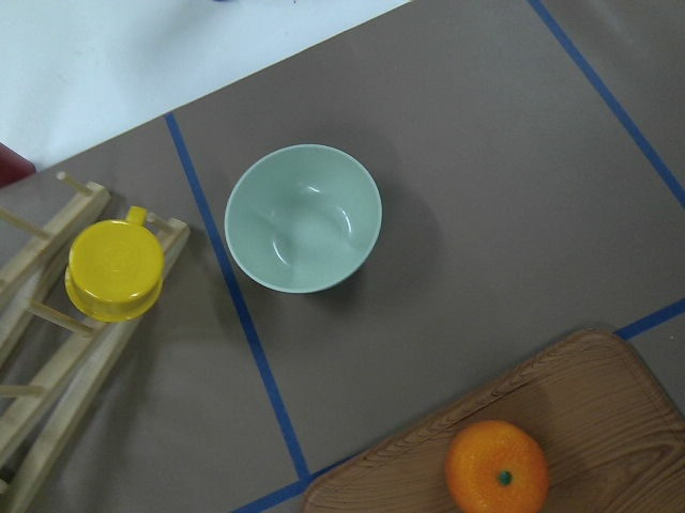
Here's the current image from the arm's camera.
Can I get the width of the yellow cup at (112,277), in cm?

7.2 centimetres

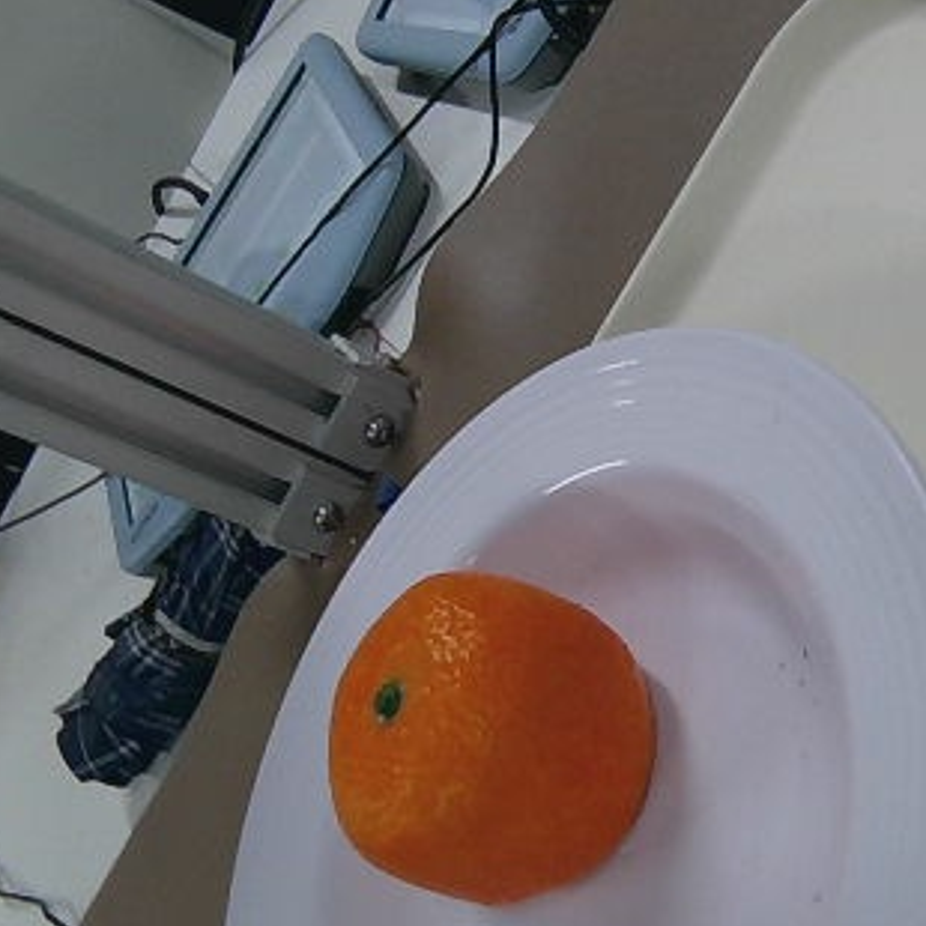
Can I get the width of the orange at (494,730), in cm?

6.8 centimetres

